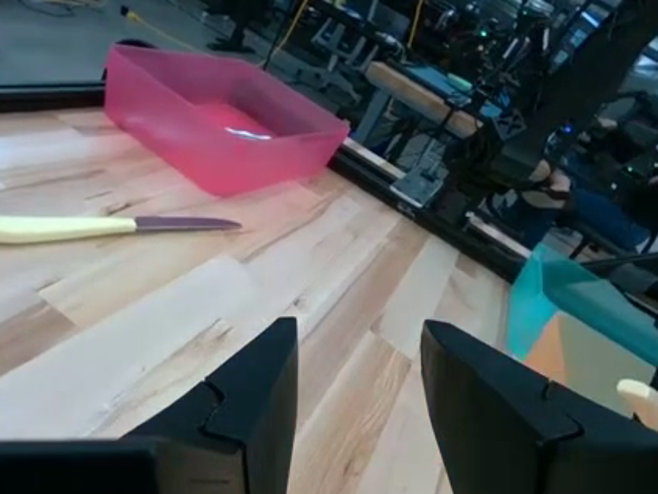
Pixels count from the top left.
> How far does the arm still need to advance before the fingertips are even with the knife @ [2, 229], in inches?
About 7.5 in
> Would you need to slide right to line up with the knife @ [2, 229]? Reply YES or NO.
NO
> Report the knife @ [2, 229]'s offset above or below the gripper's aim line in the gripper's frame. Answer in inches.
1.4 in down
